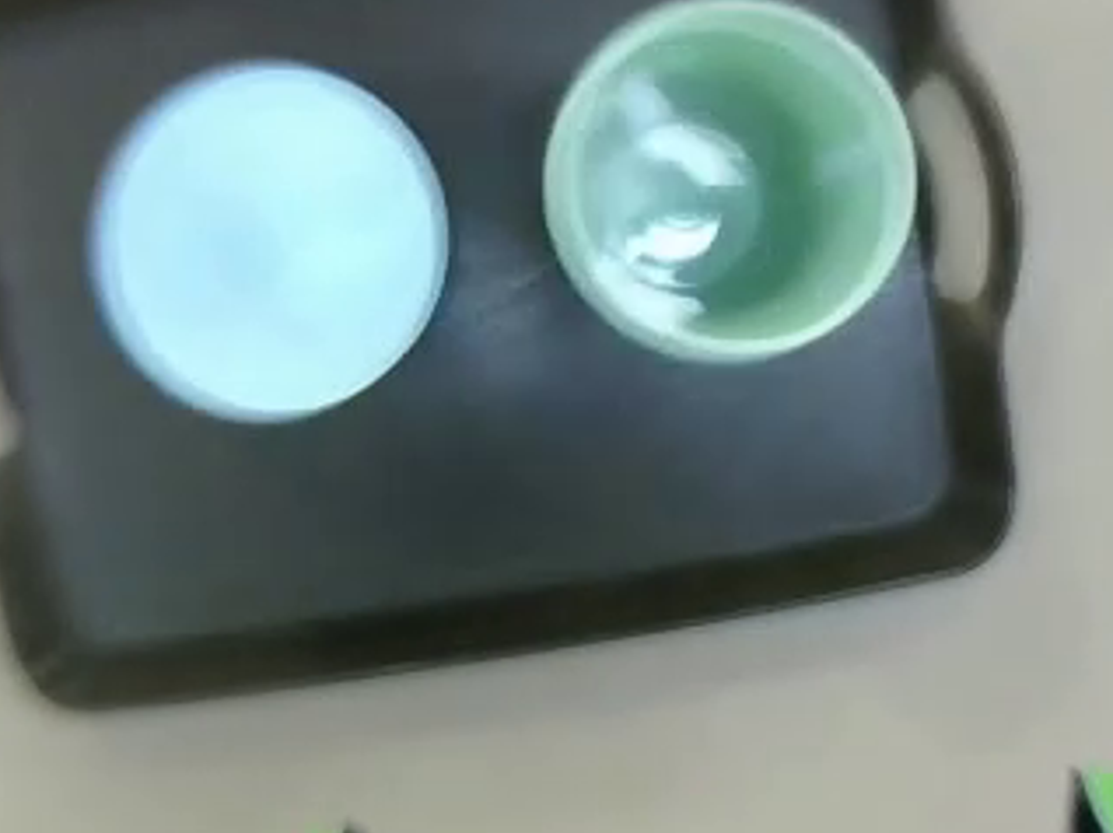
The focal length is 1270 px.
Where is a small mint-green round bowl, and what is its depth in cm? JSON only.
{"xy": [806, 169], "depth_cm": 36.9}
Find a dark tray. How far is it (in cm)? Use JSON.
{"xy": [540, 484], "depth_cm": 48.2}
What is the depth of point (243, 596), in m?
0.463
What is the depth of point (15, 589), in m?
0.446
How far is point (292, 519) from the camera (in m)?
0.465
